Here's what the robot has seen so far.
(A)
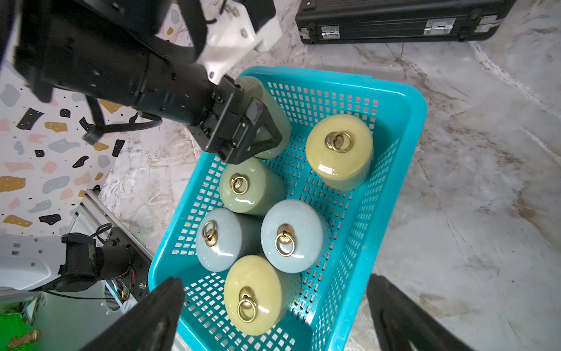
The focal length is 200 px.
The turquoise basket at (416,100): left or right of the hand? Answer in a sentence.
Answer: Aligning the TCP with the turquoise basket at (416,100) requires a shift to the right.
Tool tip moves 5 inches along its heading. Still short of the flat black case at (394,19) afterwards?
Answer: yes
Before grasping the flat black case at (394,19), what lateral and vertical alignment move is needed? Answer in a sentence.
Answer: The gripper is lined up with the flat black case at (394,19) once it moves 7.0 inches right and 6.0 inches up.
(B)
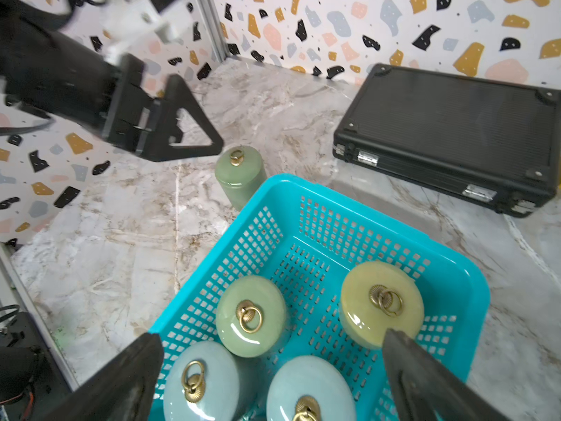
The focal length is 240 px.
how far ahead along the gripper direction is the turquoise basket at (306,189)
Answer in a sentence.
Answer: Counting only the direction the gripper points, the turquoise basket at (306,189) is ahead of the jaw tips by 8.9 inches.
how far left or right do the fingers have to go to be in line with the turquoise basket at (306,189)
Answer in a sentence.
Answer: For the fingers to line up with the turquoise basket at (306,189), the hand should shift 1.6 inches right.
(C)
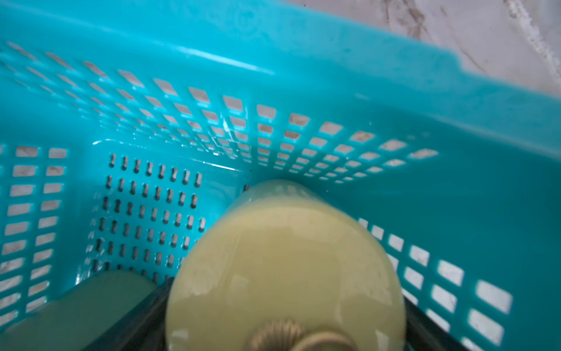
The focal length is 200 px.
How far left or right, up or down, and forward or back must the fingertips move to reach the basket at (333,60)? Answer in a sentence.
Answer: Your fingertips get to the basket at (333,60) if you move the hand 0.5 inches right, 3.5 inches up and 0.5 inches back.
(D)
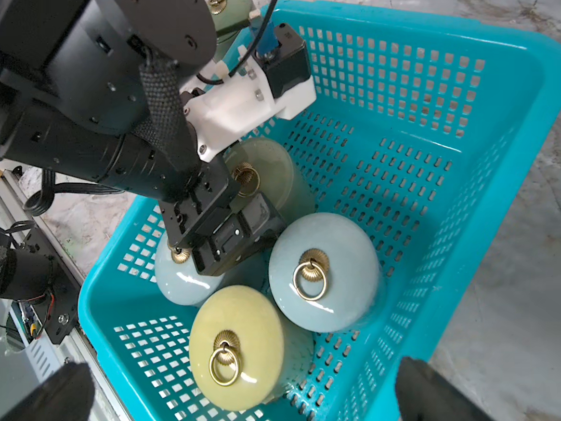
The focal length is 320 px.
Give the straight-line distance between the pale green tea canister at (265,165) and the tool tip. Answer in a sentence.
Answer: The pale green tea canister at (265,165) sits 7.9 inches from the gripper's fingertips.
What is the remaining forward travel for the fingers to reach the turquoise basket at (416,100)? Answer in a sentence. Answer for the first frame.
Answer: The turquoise basket at (416,100) lies ahead of the gripper tips, along the gripper axis, by 6.0 inches.
